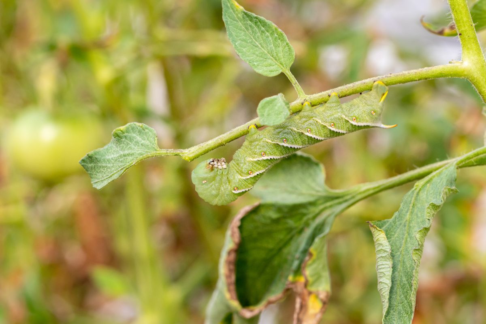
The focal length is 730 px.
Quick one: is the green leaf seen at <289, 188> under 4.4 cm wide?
Yes
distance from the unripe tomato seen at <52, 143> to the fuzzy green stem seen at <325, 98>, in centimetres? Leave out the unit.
28.4
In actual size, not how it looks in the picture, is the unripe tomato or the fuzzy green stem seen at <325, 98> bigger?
fuzzy green stem
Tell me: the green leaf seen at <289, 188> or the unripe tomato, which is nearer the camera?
green leaf
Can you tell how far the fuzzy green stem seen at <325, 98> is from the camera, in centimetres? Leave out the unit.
23.0
